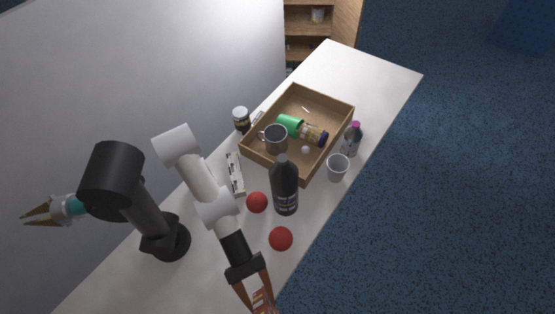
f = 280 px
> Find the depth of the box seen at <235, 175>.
It's about 1.048 m away.
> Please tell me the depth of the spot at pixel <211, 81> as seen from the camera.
1.381 m or so.
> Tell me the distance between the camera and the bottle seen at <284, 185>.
Maybe 0.794 m.
